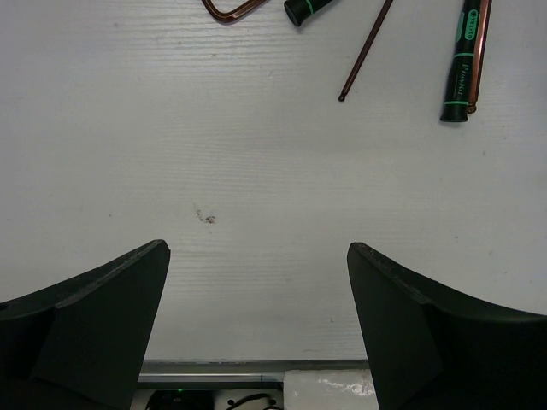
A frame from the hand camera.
The gap from the gripper tips to the screwdriver @ column 461, row 64 is around 21.7cm.
The separation between the fingertips and the thin hex key @ column 364, row 53 measures 18.6cm.
